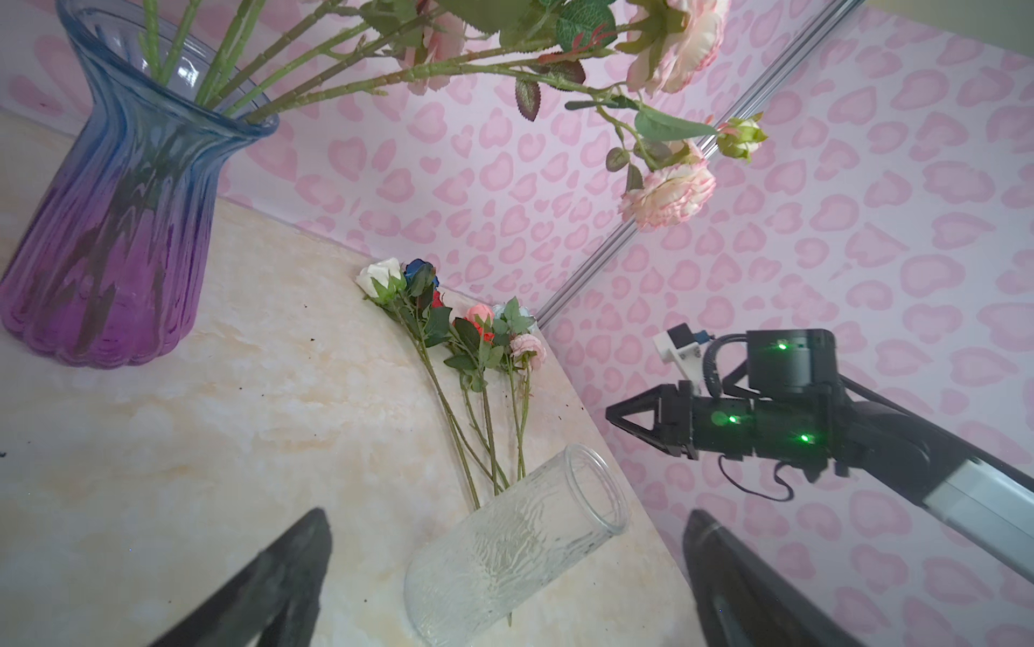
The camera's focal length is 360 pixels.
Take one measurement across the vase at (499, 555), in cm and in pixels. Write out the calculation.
Real size ≈ 20.9 cm
Edges: (411, 620), (612, 475)
Size in the image = √((612 − 411)² + (620 − 475)²) = 248 px
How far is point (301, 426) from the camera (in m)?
0.360
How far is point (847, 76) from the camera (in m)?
0.723
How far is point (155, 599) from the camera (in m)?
0.222
